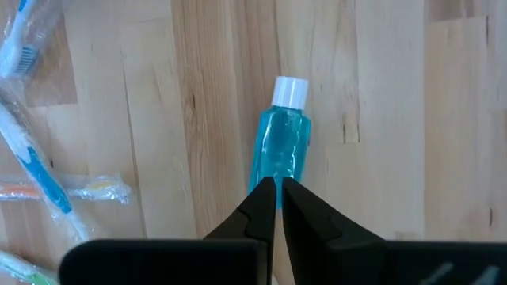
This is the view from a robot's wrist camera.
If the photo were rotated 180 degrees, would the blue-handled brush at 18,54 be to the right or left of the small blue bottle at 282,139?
Right
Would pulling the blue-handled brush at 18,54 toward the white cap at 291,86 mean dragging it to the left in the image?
No
